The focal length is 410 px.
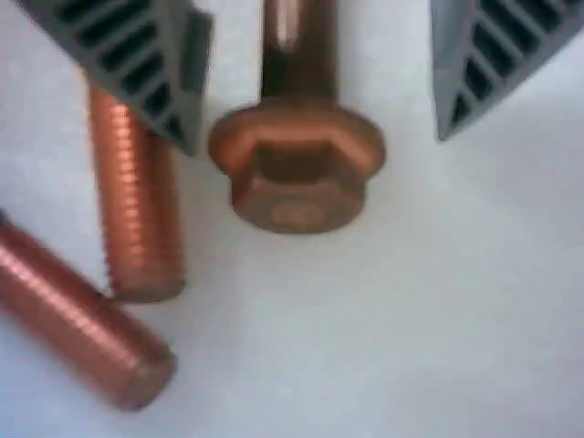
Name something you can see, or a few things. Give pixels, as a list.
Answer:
- copper bolt [296,174]

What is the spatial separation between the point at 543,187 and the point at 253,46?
10.0 cm

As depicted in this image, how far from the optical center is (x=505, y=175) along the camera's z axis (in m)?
0.131

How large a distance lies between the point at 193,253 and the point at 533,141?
11.3 centimetres

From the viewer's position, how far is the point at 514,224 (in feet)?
0.445

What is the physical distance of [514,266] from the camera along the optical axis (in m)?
0.140

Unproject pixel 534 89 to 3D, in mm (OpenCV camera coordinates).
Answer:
(73, -39, 124)

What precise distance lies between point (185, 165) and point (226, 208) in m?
0.018

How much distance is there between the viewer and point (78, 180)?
0.127 meters

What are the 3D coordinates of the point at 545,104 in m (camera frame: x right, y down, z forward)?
(0.077, -0.035, 0.125)

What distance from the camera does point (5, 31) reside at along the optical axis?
11.3 centimetres

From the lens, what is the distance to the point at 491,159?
0.129 metres

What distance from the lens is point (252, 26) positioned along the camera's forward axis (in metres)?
0.116

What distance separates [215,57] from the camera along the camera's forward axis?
118 mm
